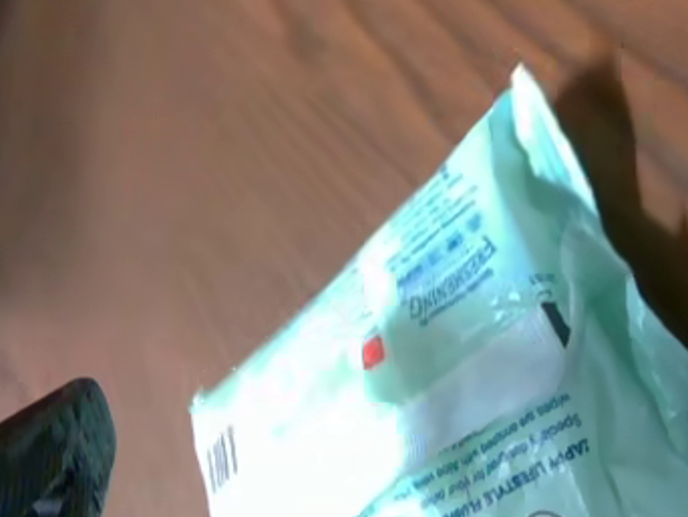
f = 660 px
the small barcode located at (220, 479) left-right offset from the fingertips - 49mm to the left
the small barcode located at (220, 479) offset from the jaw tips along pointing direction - 42mm
